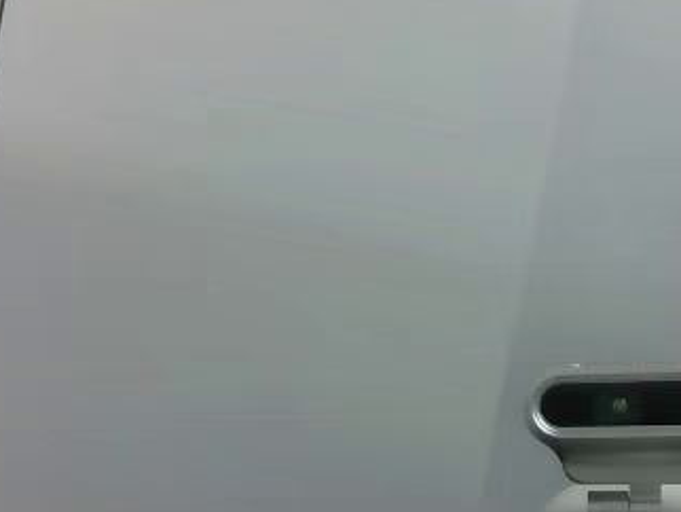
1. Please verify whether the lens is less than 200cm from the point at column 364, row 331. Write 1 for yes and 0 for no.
1
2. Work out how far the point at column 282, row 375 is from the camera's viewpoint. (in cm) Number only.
86.9
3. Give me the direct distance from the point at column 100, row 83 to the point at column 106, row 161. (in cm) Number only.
5.3
